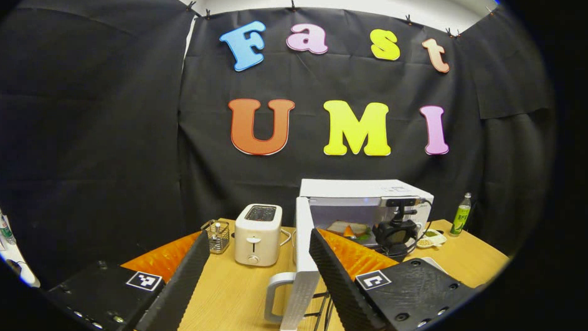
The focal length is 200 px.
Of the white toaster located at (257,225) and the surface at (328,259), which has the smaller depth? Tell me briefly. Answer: Closer: the surface at (328,259)
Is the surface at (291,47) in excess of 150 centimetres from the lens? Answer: No.
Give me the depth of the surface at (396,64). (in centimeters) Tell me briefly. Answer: About 85.9 centimetres.
